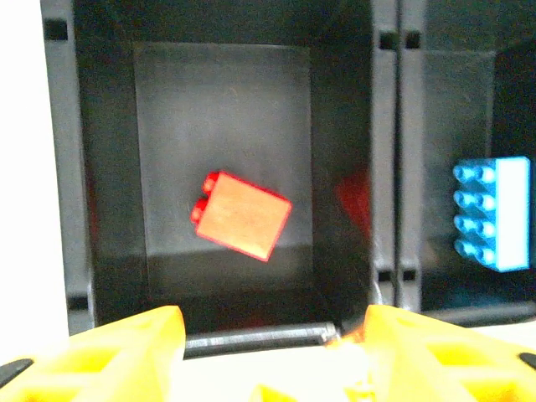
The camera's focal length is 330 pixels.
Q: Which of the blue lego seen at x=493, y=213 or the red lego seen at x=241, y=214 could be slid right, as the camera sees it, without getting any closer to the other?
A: the blue lego
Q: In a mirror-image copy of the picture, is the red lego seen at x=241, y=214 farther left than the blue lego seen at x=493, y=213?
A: no
